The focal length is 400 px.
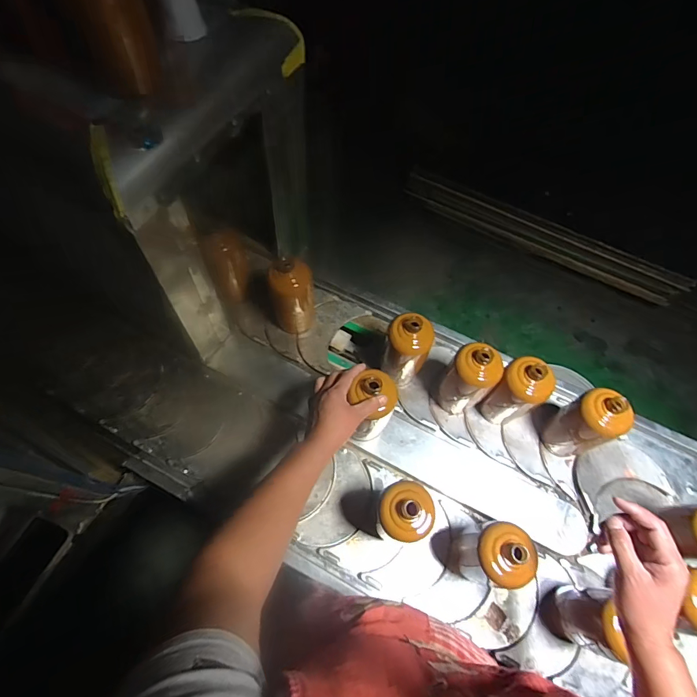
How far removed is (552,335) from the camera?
5.641ft

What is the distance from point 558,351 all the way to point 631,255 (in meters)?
0.484

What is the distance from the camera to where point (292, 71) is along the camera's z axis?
0.629 metres

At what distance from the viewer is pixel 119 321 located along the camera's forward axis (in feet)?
2.798

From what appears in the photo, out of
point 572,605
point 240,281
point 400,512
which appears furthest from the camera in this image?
point 240,281

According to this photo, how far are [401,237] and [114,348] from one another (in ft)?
4.478

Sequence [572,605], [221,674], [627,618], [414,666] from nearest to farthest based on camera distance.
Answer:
[221,674], [414,666], [627,618], [572,605]

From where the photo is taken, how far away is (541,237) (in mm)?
1790

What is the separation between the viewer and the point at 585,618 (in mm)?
602

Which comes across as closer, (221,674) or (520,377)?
(221,674)

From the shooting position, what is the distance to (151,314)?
85.3cm

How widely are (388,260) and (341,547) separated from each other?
1.436 m

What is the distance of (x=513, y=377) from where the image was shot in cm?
66.4

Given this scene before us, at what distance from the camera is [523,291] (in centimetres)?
177.4

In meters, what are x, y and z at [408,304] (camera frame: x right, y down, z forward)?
(0.280, -0.205, 1.890)

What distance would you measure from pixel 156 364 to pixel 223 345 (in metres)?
0.137

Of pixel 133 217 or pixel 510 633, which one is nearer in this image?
pixel 133 217

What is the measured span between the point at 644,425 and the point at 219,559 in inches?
32.67

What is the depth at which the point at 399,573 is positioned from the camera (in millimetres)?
659

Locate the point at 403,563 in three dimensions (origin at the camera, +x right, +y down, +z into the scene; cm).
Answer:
(9.0, 35.7, 66.7)

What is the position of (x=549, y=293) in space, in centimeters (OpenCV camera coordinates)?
(87.9, -23.8, 175.9)

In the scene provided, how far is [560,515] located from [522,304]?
121.9cm
